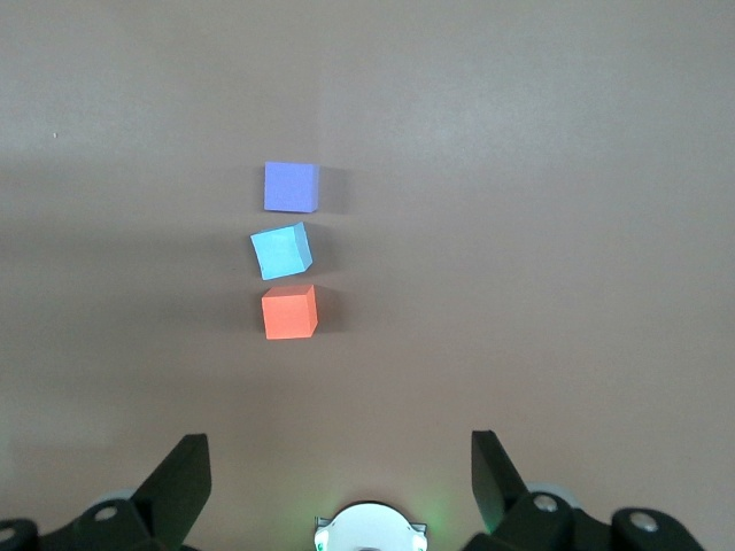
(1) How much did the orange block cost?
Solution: Can't tell from the photo.
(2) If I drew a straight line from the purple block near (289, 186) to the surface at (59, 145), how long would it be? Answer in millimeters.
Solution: about 351 mm
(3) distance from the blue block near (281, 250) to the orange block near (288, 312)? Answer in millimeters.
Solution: about 85 mm
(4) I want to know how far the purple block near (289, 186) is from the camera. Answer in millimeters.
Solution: about 554 mm
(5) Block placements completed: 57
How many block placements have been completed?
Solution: 57 block placements have been completed.
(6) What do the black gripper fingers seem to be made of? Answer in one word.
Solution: Plastic
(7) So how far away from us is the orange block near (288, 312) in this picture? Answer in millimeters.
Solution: about 599 mm
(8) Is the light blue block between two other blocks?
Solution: Yes, it sits between two other blocks.
